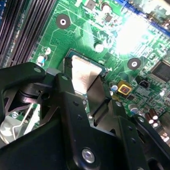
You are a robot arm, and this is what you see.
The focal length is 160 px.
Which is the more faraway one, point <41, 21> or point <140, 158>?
point <41, 21>

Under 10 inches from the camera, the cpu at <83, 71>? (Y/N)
Y

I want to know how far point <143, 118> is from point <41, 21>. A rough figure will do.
4 inches

